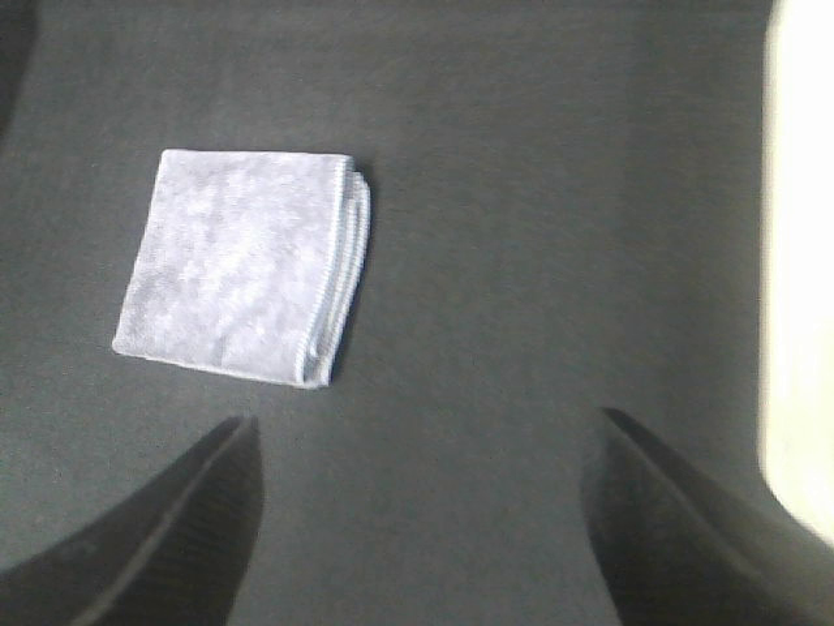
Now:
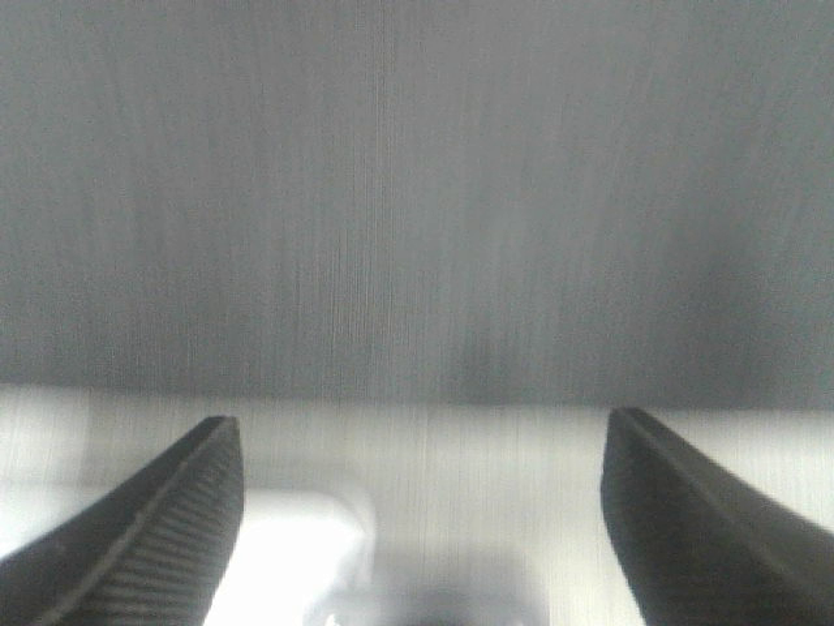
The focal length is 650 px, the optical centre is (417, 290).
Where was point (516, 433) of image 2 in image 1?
out of view
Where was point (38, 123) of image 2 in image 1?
[267, 595]
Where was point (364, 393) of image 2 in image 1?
out of view
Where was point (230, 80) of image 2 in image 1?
[418, 594]
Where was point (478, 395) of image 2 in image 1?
out of view
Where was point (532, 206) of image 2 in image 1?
out of view
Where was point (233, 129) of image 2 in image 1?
out of view
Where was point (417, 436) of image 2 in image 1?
out of view
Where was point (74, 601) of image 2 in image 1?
on the gripper
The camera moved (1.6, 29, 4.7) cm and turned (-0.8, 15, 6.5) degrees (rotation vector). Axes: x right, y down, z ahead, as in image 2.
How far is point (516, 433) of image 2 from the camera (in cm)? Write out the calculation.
In image 1: out of view, so can't triangulate
Depth by eye ≈ 30.7 cm
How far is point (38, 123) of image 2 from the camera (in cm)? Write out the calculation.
In image 1: (267, 595)
Lens distortion: small
With the camera's turn undone = (267, 595) rotated by (0.8, -15, -6.5) degrees = (114, 639)
Disparity in y = 639 - 123 = 516 px
Pixels from centre = 639 - 290 = 349 px
Depth = (focal length * move down - pixels from centre * move ahead) / disparity = (650 * 29 - 349 * 4.7) / 516 = (18850 - 1640.3) / 516 = 17209.7 / 516 = 33.4 cm
